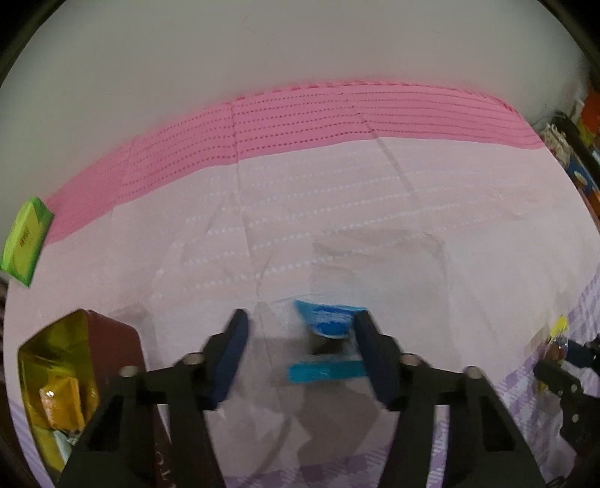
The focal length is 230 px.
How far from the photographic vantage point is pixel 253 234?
156 mm

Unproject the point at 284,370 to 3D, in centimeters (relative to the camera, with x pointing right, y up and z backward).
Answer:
(-0.9, -6.2, -11.2)

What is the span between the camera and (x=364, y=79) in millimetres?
270

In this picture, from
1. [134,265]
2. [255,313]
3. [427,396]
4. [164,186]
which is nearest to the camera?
[427,396]

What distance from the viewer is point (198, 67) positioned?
209 mm

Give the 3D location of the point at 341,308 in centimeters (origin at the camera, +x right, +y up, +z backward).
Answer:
(2.1, -2.9, -11.9)

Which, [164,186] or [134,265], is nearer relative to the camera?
[134,265]

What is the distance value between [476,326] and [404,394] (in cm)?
9.2

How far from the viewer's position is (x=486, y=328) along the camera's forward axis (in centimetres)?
10.9

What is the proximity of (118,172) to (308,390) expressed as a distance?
0.33 m

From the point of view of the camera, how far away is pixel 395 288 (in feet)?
0.43

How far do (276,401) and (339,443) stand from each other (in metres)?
0.04

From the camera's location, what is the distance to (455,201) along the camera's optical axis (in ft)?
0.52

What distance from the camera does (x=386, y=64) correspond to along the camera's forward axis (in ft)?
0.83

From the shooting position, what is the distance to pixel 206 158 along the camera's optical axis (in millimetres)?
204

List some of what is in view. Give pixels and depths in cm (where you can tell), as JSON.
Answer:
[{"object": "brown box", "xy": [112, 360]}, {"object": "blue packet", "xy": [328, 339], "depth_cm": 11.5}]

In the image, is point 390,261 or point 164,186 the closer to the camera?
point 390,261

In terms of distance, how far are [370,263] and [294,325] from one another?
0.196 feet
